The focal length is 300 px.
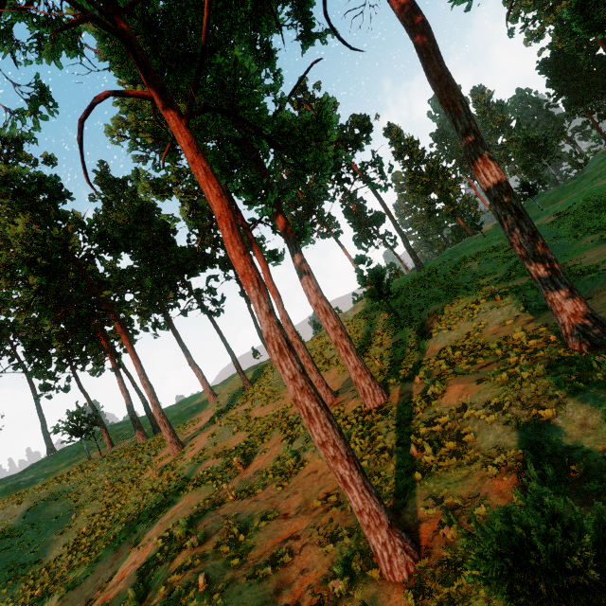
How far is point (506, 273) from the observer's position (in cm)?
2252

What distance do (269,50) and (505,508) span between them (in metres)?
14.6

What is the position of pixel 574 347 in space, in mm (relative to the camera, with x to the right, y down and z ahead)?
(7435, 1233, 8305)

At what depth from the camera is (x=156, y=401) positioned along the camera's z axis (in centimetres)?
2481

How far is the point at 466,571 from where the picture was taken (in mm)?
4766

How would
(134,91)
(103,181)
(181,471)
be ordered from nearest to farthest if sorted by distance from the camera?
(134,91) < (181,471) < (103,181)

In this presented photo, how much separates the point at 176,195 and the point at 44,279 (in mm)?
15168

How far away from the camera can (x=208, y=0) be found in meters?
5.07

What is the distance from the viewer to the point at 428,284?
30.6m

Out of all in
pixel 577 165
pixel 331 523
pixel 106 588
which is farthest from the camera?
pixel 577 165

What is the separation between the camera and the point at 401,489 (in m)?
7.65

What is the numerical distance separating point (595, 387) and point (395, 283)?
36.1 meters

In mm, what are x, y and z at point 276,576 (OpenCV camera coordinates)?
(-626, 6572, 7289)

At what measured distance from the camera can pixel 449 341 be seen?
1551cm

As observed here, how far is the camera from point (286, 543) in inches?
326

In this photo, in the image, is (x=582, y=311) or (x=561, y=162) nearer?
(x=582, y=311)

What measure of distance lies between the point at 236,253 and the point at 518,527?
238 inches

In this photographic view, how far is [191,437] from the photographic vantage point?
2598cm

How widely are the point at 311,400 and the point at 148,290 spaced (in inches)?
937

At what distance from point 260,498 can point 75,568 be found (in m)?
11.1

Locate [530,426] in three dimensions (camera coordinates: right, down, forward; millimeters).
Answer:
(4844, 2628, 6445)

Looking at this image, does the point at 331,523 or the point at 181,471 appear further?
the point at 181,471

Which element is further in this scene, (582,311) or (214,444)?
(214,444)
